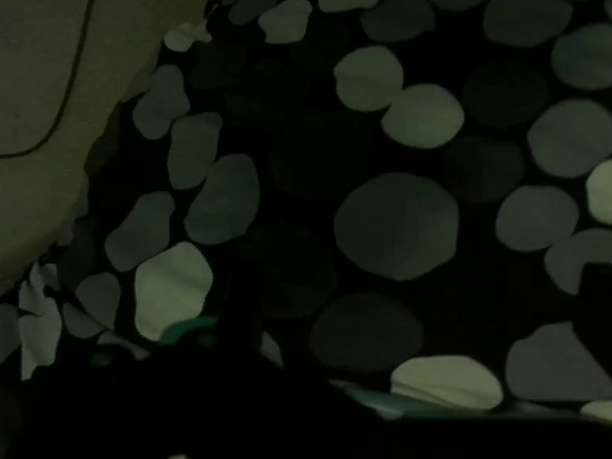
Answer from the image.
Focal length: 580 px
For this image, determine the depth of the spot at pixel (x=462, y=406). I need it in mm. Leave out the unit.
Answer:
451
Next, the distance between the spot at pixel (x=214, y=318) and the spot at pixel (x=509, y=199). I need it in mm. Leave out the unit.
Answer:
238
Range to the spot at pixel (x=398, y=307)? I need it in mm. Leave out the unit.
Answer:
432
What's the camera depth reading for the spot at pixel (x=214, y=318)? I need it in mm. Leave out the unit.
Answer:
460
